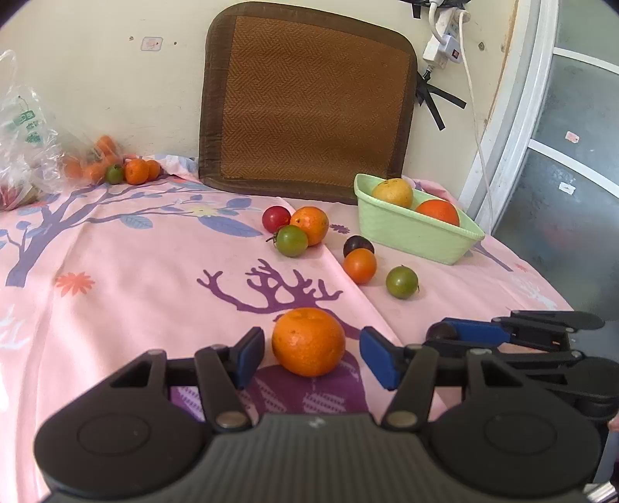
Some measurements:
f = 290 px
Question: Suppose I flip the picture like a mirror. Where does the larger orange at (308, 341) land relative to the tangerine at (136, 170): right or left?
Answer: Left.

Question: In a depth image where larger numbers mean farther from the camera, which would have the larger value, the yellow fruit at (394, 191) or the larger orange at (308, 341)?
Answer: The yellow fruit.

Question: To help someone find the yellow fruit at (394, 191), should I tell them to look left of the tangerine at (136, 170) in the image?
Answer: No.

